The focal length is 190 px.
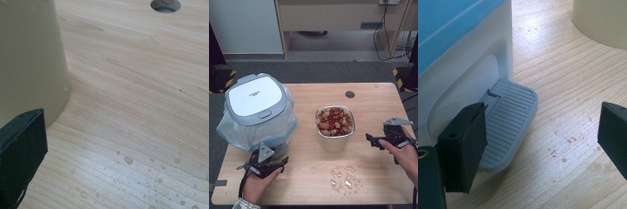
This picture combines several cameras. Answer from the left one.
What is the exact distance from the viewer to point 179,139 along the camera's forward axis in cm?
18.0

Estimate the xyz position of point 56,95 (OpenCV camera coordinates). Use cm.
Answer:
(-4.8, -0.9, 19.0)

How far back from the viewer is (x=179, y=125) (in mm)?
188

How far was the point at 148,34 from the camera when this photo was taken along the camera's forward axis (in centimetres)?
27.1

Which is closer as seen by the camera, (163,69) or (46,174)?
(46,174)

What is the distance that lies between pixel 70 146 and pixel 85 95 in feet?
0.205

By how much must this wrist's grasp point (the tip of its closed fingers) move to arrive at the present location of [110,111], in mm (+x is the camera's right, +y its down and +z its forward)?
(-7, 1, 92)

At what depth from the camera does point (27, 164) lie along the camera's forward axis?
0.252 ft

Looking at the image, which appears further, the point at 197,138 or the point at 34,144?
the point at 197,138

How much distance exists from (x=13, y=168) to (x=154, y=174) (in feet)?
0.427

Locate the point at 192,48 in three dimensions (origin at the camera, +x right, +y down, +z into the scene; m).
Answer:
(0.119, -0.076, 0.249)

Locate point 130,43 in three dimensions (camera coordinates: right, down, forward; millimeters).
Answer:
(36, -86, 264)

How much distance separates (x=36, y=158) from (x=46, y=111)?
0.105m

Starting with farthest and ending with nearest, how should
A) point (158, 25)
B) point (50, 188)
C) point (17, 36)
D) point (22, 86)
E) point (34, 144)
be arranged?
point (158, 25), point (50, 188), point (22, 86), point (17, 36), point (34, 144)

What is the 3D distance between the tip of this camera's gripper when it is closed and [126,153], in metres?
0.077

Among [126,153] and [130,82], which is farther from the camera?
[130,82]

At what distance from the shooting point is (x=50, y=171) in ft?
0.574

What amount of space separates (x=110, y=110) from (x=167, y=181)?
89mm

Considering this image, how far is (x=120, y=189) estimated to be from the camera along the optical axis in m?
0.161

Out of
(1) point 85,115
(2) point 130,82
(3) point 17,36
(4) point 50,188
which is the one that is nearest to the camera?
(3) point 17,36

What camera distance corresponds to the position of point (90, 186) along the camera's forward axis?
0.165m

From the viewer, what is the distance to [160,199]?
154mm

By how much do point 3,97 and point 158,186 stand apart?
0.465 feet

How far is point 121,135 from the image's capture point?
18.8 centimetres

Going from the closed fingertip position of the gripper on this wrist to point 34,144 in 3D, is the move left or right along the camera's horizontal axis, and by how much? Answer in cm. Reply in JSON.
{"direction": "left", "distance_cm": 4.3}

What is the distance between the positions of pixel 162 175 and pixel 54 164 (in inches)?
3.89

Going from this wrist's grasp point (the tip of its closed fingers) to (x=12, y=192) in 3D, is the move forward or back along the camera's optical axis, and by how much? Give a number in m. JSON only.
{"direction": "back", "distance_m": 0.045}
